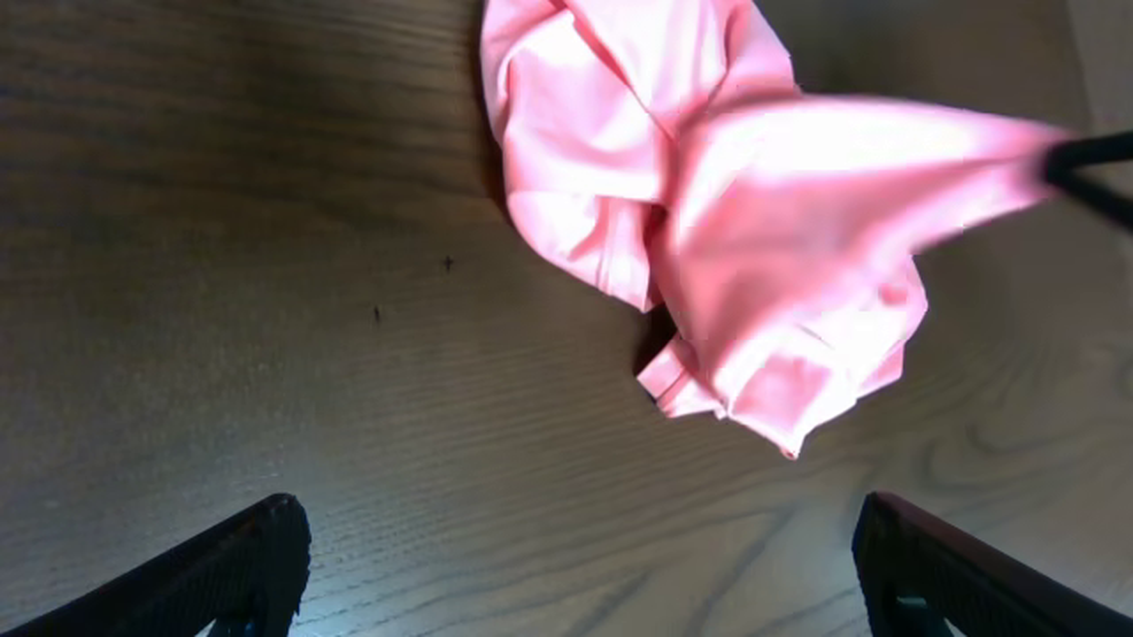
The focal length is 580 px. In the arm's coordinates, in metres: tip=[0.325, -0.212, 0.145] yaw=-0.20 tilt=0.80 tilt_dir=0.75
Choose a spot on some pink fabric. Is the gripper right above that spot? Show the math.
Pink fabric: at (733, 197)
Spot straight below the gripper: (364, 459)
Gap right in the image ≈ 0.142 m
Gap up in the image ≈ 0.119 m
Image right, in the arm's axes = (cos(yaw), sin(yaw)) = (cos(-0.20), sin(-0.20)) = (0.980, -0.199)
Image up, in the arm's axes = (-sin(yaw), cos(yaw)) = (0.199, 0.980)
Move = gap right × image right + gap up × image up = 0.142 × (0.980, -0.199) + 0.119 × (0.199, 0.980) = (0.163, 0.088) m
Goal = tip + move = (0.325, -0.212) + (0.163, 0.088) = (0.488, -0.124) m
Length of the move = √(0.163² + 0.088²) = 0.185 m
Lined up (within 0.02 m)? 0.185 ≥ 0.02, so no
